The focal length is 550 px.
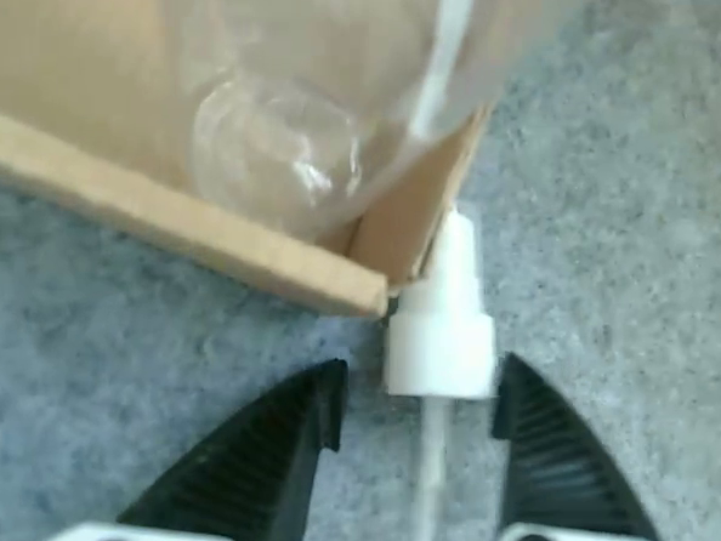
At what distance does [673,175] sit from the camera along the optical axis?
5.72 inches

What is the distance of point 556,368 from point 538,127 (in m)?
0.060

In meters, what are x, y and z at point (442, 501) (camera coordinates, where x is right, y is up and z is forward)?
(0.018, -0.051, 0.119)

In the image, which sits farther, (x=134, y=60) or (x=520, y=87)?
(x=520, y=87)

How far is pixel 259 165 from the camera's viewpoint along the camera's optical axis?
0.375ft

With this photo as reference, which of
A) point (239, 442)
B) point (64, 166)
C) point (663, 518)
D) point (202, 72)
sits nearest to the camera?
point (64, 166)

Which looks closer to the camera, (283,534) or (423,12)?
(283,534)

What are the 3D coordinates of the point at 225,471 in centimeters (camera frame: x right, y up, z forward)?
(-2.1, -3.1, 8.7)

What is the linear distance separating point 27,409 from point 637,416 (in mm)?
134

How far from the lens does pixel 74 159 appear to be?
0.232 feet

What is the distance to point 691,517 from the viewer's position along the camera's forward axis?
136 millimetres

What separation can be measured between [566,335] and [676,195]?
2.05 inches

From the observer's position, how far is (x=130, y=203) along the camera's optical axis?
0.070 meters

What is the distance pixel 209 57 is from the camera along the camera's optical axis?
0.376ft

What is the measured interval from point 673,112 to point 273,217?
0.373 ft

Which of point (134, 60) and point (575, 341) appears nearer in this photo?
point (134, 60)

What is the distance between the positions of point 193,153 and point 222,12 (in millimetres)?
31

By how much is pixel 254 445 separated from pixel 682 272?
0.119 meters

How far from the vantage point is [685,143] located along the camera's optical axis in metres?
0.148

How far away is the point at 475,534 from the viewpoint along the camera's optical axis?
0.121 m

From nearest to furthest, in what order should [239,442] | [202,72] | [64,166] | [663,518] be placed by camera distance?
1. [64,166]
2. [239,442]
3. [202,72]
4. [663,518]

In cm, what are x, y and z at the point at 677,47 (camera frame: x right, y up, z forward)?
(8.9, 6.2, 15.0)

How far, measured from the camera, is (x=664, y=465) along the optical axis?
0.136 m
